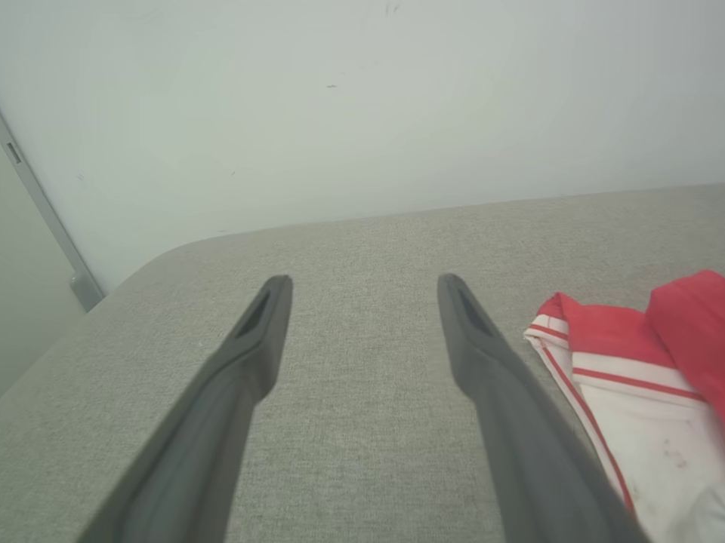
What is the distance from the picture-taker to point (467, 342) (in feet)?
0.26

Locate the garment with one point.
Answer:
[697, 391]

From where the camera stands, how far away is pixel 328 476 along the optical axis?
0.21 m

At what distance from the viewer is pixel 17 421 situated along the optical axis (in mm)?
293

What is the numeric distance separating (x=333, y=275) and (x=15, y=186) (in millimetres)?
713

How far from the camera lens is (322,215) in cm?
70.3

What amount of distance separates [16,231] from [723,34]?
4.018 feet

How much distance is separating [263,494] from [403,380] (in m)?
0.10

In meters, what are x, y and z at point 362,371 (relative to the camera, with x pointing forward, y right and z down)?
(0.262, 0.001, 0.070)

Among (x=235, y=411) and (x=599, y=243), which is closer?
(x=235, y=411)

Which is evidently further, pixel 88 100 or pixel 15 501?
pixel 88 100

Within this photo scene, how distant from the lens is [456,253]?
371mm

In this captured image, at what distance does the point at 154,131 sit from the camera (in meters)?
0.65

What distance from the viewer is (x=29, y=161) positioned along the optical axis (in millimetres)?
708

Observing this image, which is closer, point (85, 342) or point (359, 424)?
point (359, 424)

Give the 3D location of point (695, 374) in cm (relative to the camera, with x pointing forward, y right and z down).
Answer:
(18.3, 17.5, 5.5)

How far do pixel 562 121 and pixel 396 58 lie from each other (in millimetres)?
284

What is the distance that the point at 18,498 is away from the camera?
0.758 ft
